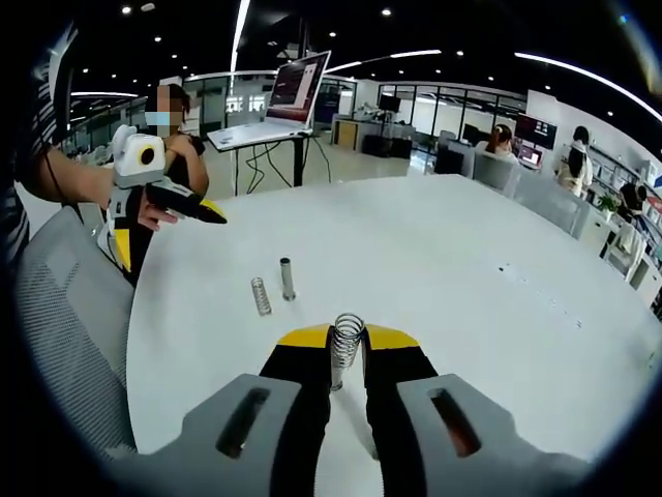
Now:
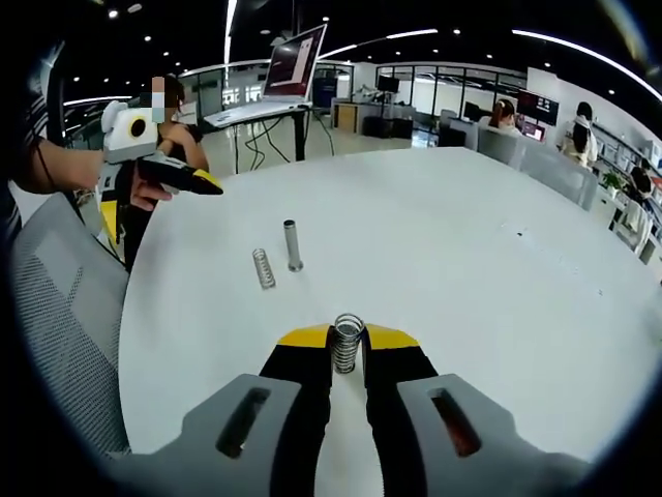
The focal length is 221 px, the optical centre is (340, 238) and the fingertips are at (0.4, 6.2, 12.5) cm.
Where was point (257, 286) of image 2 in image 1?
[254, 312]
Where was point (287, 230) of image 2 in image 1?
[282, 267]
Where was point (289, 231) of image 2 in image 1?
[284, 268]
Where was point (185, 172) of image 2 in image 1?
[192, 200]
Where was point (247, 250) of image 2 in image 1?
[246, 277]
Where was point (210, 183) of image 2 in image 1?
[215, 213]
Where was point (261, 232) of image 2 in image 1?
[259, 259]
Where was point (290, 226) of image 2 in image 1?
[285, 264]
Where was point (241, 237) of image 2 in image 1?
[241, 262]
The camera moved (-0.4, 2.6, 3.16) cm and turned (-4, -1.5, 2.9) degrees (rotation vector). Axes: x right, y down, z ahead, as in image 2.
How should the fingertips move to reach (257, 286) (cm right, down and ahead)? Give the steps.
Match in image 1: (254, 312)
Lens distortion: too large to triangulate
Estimated depth ≈ 21.0 cm
Right of the camera ≈ -8.5 cm
Down from the camera ≈ 4.9 cm
From the fingertips = (right, down, depth) − fingertips = (-8.5, 4.9, 21.0) − (0.4, 6.2, 12.5) = (-8.9, -1.3, 8.5) cm
Would closing now pinch that exact spot? no
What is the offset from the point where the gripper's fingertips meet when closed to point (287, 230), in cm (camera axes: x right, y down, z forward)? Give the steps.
Match in image 1: (282, 267)
Lens distortion: small
With the camera's turn undone = (282, 267) rotated by (4, 1.5, -2.9) degrees = (290, 254)
Parallax in y = 254 − 230 = 24 px
Pixels from centre = 254 − 238 = 16 px
Depth = (focal length × move down − pixels from centre × move ahead) ÷ parallax = (221 × 2.6 − 16 × 3.16) ÷ 24 = (574.6 − 50.56) ÷ 24 = 524.04 ÷ 24 = 21.8 cm
Right of the camera ≈ -5.4 cm
Down from the camera ≈ -0.8 cm
From the fingertips = (right, down, depth) − fingertips = (-5.4, -0.8, 21.8) − (0.4, 6.2, 12.5) = (-5.8, -7.0, 9.3) cm
Would closing now pinch that exact spot? no
